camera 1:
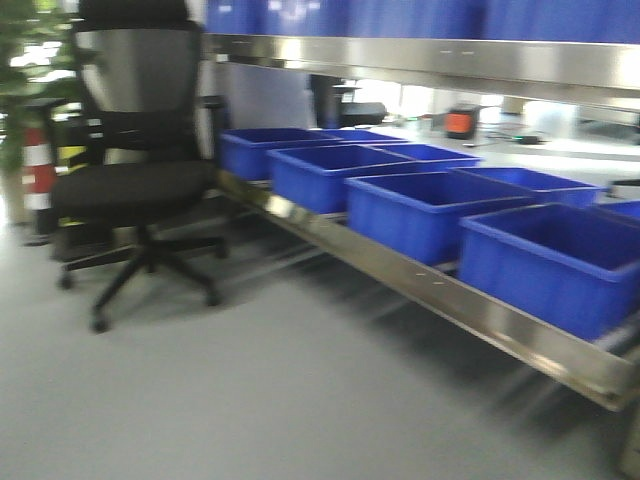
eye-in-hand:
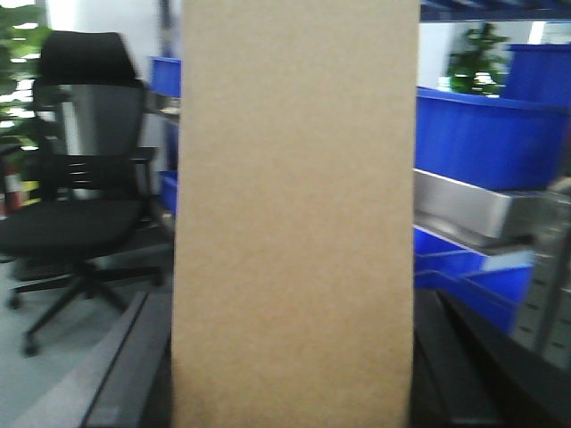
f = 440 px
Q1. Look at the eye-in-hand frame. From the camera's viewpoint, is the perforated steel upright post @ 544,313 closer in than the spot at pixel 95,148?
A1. Yes

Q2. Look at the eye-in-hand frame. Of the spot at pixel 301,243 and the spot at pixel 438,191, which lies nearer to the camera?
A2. The spot at pixel 301,243

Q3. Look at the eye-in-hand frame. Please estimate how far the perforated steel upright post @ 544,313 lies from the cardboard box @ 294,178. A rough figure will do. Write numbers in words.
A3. Eighty centimetres

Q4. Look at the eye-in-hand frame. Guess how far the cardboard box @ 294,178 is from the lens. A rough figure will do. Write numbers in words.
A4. Eight centimetres

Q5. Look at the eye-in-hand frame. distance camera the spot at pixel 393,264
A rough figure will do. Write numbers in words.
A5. Nine centimetres

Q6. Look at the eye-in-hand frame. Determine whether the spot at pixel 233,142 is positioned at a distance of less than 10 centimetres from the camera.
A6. Yes

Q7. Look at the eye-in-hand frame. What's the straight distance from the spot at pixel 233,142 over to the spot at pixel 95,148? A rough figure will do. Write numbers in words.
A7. Two hundred forty centimetres

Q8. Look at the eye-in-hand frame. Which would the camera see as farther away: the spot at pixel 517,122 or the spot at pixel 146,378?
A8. The spot at pixel 517,122

